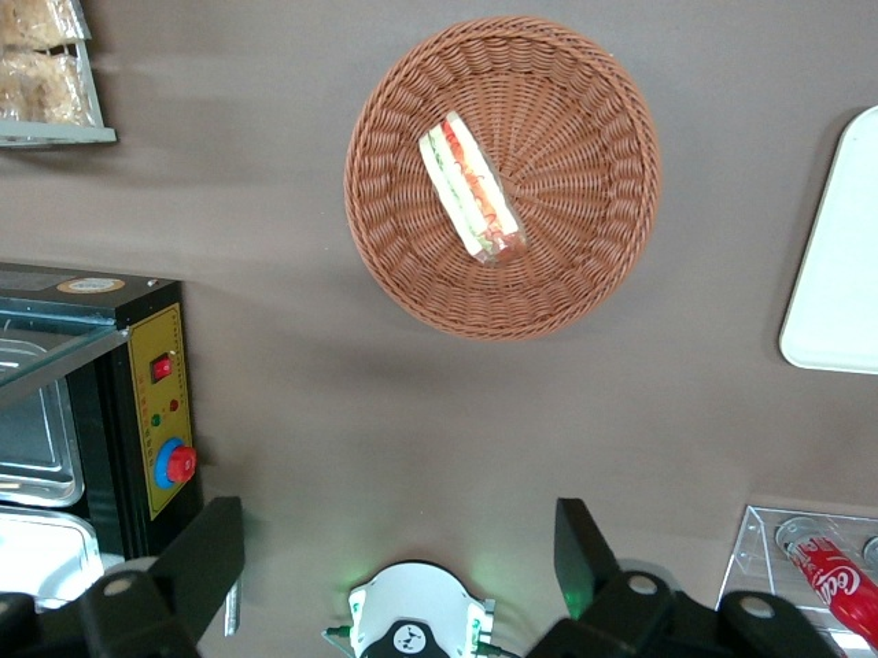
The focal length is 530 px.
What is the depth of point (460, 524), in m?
0.698
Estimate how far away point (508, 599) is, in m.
0.733
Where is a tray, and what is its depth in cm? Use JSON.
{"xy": [840, 262], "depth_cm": 54.4}
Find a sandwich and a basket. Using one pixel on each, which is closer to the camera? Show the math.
Sandwich: at (469, 189), depth ≈ 45.5 cm
Basket: at (576, 165), depth ≈ 52.3 cm
Compare the depths: 45.5 < 52.3
Answer: sandwich
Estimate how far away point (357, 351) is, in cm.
62.7
